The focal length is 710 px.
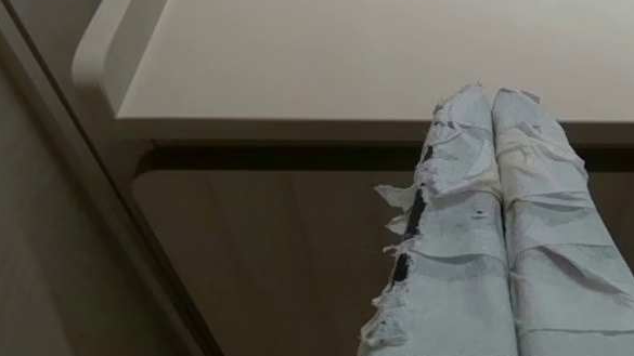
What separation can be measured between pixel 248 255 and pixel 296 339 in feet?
0.330

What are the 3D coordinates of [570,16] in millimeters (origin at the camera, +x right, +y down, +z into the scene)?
(151, -96, 399)

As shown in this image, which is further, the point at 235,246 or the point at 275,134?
the point at 235,246

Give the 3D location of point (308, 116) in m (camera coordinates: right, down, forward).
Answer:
(-0.003, -0.033, 0.382)

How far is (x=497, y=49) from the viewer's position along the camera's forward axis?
391mm

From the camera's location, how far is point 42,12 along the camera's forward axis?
17.74 inches

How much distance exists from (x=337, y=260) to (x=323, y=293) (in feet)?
0.135

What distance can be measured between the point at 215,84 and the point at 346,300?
6.91 inches

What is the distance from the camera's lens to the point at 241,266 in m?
0.481

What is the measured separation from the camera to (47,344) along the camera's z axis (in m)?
0.485

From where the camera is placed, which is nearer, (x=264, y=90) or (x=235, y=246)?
(x=264, y=90)

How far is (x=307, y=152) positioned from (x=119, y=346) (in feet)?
0.852

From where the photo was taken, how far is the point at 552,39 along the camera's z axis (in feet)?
1.280

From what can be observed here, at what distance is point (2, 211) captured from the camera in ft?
1.447

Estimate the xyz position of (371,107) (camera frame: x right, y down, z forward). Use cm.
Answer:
(3.0, -3.8, 37.8)

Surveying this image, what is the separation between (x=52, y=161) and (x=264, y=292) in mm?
161

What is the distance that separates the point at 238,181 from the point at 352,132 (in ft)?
0.252

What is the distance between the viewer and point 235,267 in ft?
1.591

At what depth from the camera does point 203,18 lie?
0.439 m

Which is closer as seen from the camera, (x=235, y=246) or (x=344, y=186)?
(x=344, y=186)

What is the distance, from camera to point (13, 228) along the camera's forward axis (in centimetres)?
45.0
